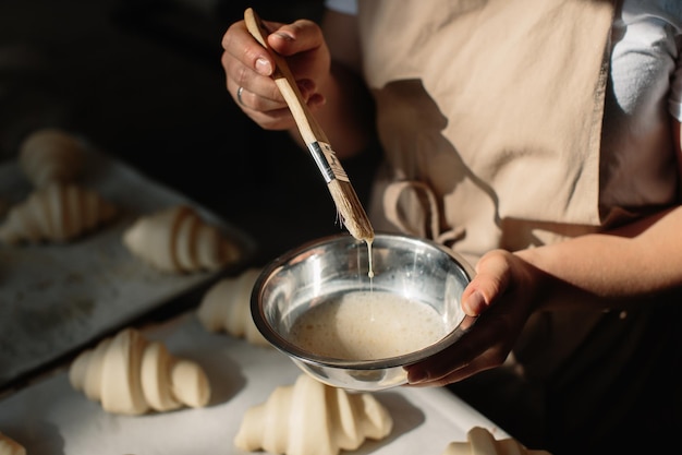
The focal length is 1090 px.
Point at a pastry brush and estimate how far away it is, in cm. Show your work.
Position in the image: (316, 139)
Opposite edges: (248, 8), (368, 241)
Apparent size = √((368 − 248)² + (241 − 8)²) = 262 px
Physical size ≈ 20.3 cm
Distance from the camera = focal length × physical size / apparent size = 1090 × 20.3 / 262 = 84.5 cm
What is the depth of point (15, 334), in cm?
113.7
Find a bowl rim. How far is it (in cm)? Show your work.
Position in the image: (353, 363)
Opposite edges: (251, 309), (475, 318)
Apparent size = √((475 − 251)² + (318 − 309)²) = 224 px
Physical size ≈ 16.9 cm
Distance from the camera = focal length × physical size / apparent size = 1090 × 16.9 / 224 = 82.2 cm
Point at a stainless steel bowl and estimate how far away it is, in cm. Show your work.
Position in the image: (351, 275)
Opposite edges: (253, 310), (469, 282)
Apparent size = √((469 − 253)² + (310 − 282)²) = 218 px
Physical size ≈ 18.6 cm
Distance from the camera = focal length × physical size / apparent size = 1090 × 18.6 / 218 = 93.0 cm
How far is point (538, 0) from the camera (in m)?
0.90
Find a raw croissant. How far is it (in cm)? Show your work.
Position in the image: (137, 375)
Opposite edges: (71, 366), (209, 387)
Apparent size = √((209 − 71)² + (387 − 366)²) = 140 px
Physical size ≈ 12.7 cm
Distance from the camera = focal length × physical size / apparent size = 1090 × 12.7 / 140 = 98.9 cm
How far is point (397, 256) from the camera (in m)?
0.95
